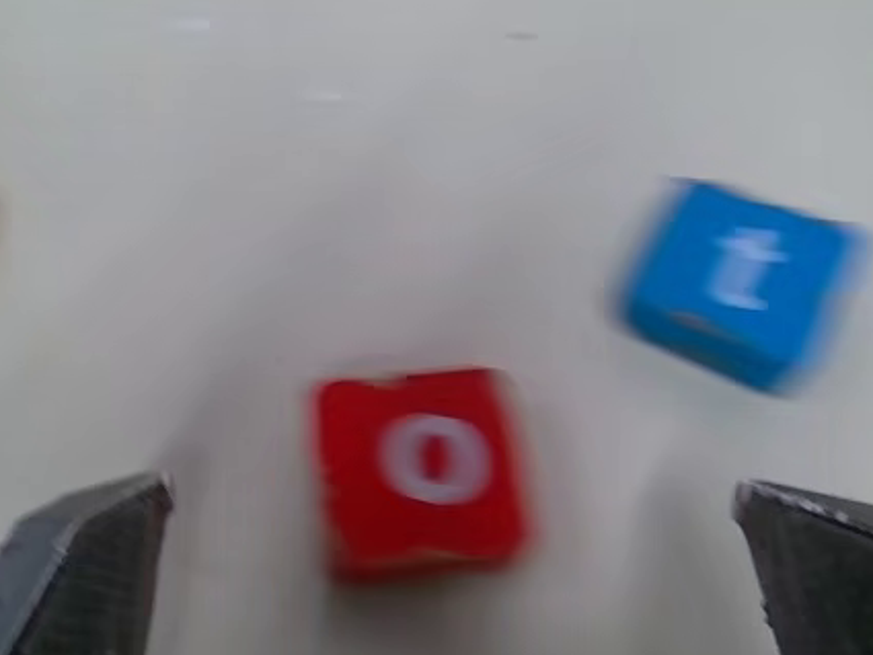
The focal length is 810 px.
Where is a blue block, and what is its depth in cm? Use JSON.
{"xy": [740, 276], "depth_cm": 13.0}
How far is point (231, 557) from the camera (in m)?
0.118
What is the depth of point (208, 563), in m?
0.117
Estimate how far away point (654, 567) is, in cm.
11.6
